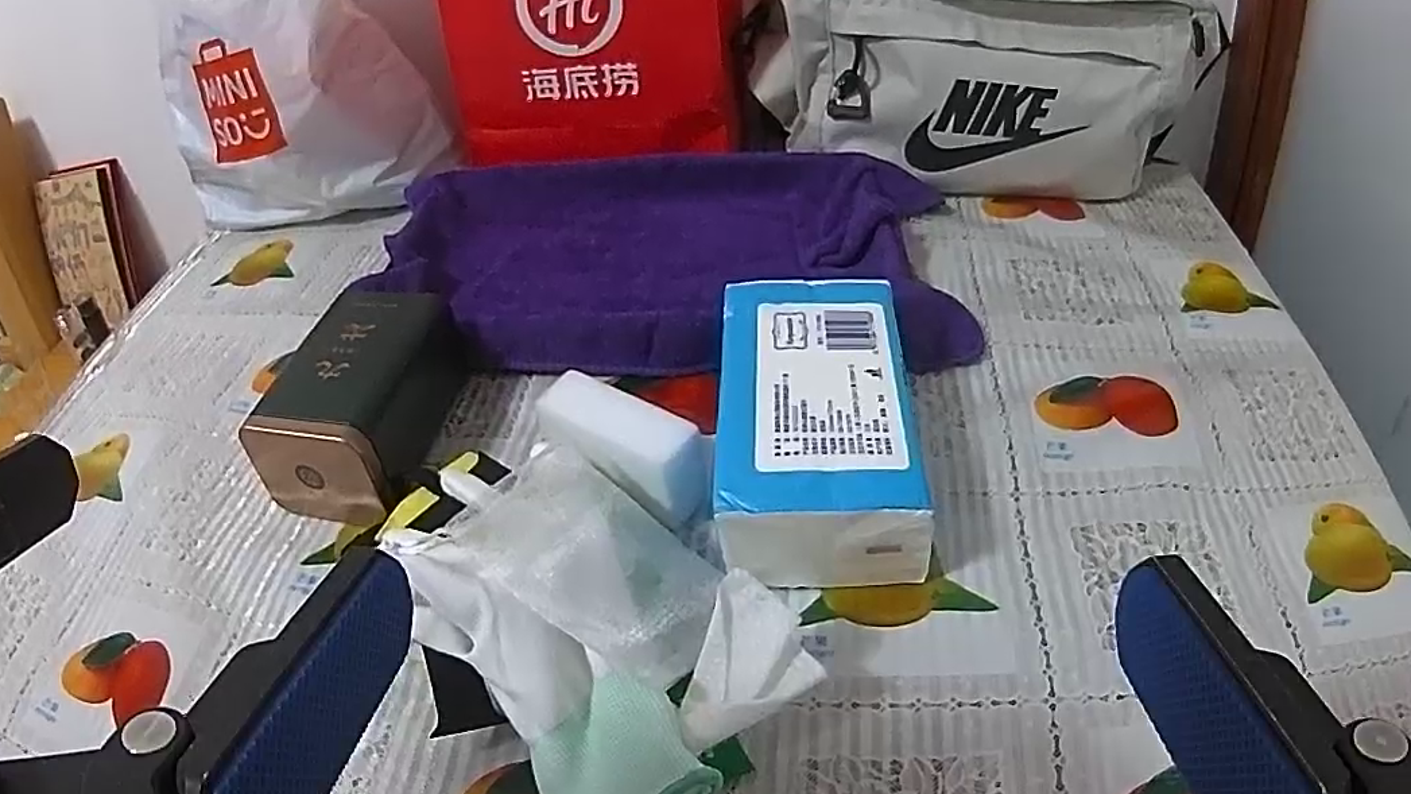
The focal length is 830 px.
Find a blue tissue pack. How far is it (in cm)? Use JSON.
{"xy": [818, 481], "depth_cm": 33.2}
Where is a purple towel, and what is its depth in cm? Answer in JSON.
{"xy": [601, 268], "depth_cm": 56.5}
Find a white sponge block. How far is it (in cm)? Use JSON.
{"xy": [631, 438], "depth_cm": 36.7}
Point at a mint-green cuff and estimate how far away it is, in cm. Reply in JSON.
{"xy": [616, 773], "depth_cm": 26.3}
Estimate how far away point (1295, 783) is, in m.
0.06
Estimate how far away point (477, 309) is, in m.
0.53
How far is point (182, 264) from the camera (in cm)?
60.7
